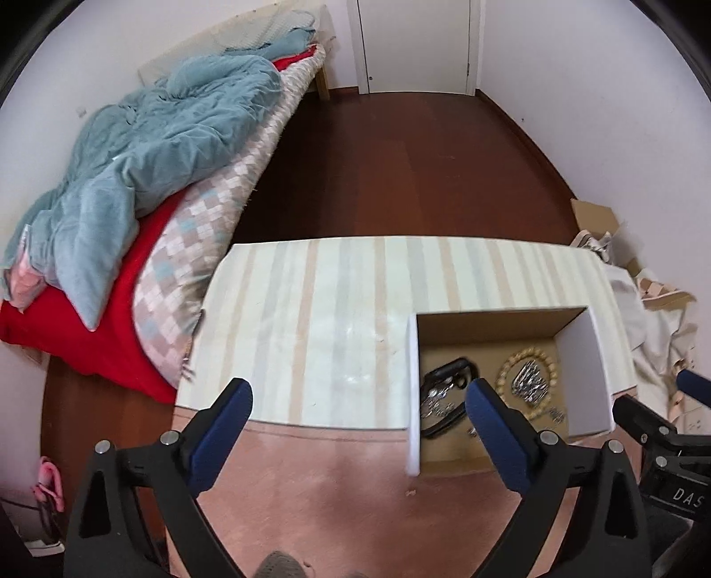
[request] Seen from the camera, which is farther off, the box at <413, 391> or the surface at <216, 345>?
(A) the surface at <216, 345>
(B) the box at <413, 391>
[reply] A
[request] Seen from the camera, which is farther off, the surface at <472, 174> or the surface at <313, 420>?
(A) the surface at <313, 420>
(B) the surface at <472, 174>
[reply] B
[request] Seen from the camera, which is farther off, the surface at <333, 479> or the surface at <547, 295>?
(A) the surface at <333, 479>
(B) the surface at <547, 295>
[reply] B
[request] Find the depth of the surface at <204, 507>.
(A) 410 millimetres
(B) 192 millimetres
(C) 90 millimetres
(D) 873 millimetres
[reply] B
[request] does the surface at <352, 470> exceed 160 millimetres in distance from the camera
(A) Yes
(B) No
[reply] A
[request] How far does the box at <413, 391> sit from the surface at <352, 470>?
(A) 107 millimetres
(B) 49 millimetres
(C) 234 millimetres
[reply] A
